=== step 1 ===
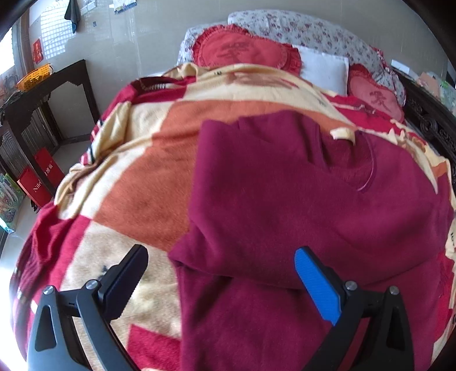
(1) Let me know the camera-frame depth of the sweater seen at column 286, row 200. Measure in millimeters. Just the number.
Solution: 148
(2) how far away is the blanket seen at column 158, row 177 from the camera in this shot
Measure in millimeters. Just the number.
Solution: 185
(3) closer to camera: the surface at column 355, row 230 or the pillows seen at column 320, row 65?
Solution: surface at column 355, row 230
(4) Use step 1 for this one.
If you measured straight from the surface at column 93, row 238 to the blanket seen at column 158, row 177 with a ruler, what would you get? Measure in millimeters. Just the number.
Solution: 97
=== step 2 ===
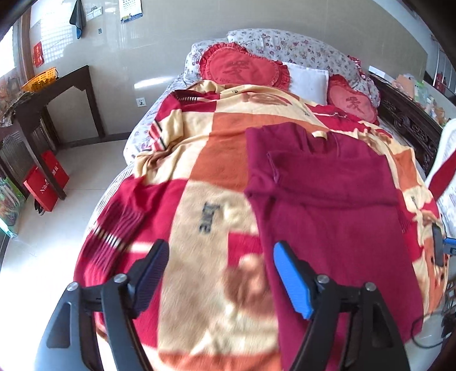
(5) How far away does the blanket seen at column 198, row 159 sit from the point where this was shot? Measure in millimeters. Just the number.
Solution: 327
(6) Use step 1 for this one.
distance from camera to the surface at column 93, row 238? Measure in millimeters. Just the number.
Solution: 133
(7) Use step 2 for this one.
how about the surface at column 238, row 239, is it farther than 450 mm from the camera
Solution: no
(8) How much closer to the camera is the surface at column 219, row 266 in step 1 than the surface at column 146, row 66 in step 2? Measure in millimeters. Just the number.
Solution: 908
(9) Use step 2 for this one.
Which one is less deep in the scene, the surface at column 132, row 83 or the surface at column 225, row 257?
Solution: surface at column 225, row 257
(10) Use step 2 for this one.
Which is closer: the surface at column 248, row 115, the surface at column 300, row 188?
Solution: surface at column 300, row 188
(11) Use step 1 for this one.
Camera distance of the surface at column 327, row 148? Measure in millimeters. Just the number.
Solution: 195
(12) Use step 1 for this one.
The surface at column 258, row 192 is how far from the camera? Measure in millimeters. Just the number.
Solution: 147
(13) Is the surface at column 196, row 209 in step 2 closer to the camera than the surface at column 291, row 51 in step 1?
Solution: yes
